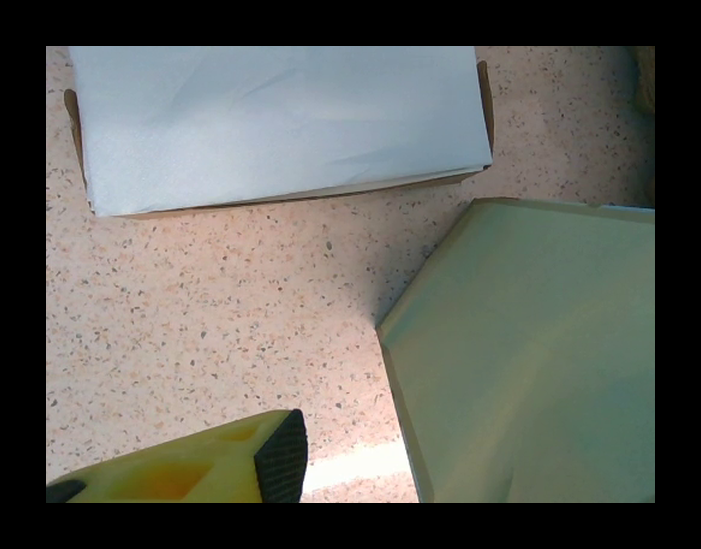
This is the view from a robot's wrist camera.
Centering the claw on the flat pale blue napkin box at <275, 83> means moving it 8 centimetres to the left and 5 centimetres up.
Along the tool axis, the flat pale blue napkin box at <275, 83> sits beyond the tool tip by 18 centimetres.
